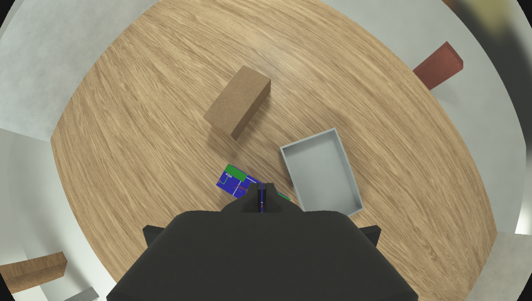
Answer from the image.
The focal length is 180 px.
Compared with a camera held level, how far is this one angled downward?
81 deg
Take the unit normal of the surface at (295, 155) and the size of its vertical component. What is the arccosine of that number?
0 deg
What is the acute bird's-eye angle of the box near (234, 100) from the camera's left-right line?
57 deg
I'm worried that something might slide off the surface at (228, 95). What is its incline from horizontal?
0 deg
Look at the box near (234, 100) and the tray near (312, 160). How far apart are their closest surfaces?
2.9in
